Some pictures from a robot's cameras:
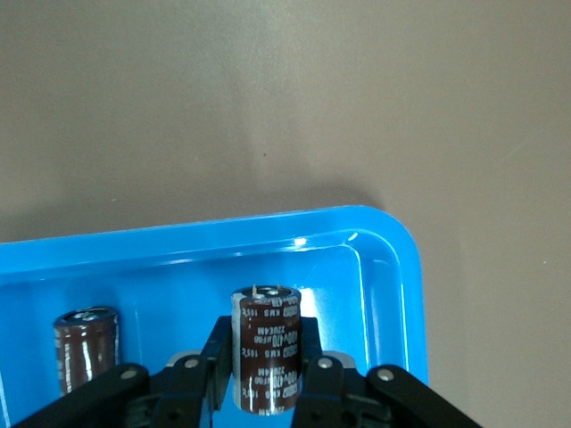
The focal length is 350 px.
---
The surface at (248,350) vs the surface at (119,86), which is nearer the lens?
surface at (248,350)
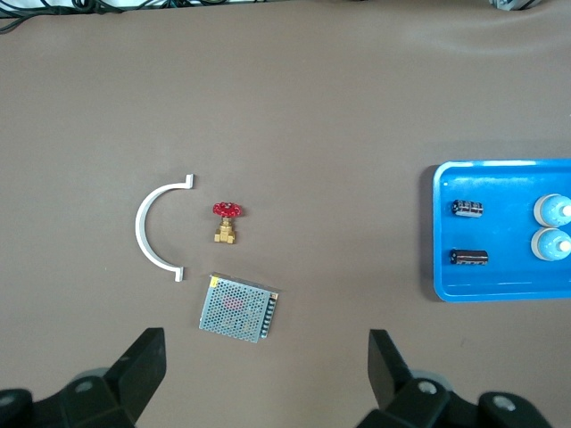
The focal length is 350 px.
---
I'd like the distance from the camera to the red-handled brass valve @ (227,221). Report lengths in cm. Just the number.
63.5
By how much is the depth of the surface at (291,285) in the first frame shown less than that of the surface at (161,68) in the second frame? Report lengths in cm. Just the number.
43.9
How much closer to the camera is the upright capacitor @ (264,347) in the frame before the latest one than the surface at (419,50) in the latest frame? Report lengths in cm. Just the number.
52.8
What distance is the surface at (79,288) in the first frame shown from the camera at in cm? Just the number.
19.6
